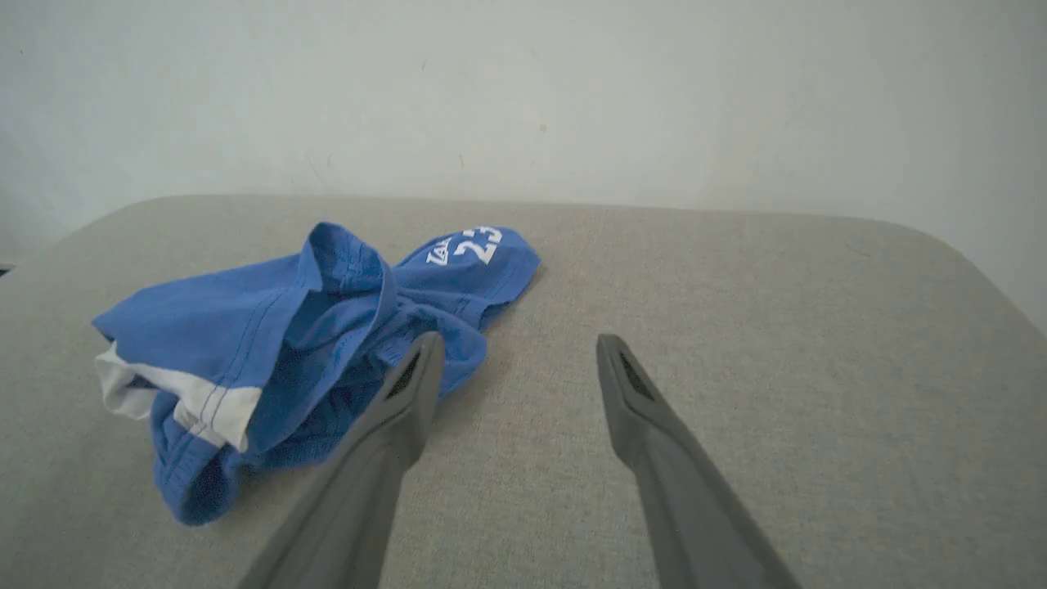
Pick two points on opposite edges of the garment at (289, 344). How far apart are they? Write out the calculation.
Physical size ~ 24.9 cm
Opposite edges: (149, 420), (505, 228)
Size in the image = sqrt((505 - 149)**2 + (420 - 228)**2) = 404 px
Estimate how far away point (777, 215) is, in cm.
40.6
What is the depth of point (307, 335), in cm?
21.0
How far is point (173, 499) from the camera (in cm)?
18.3
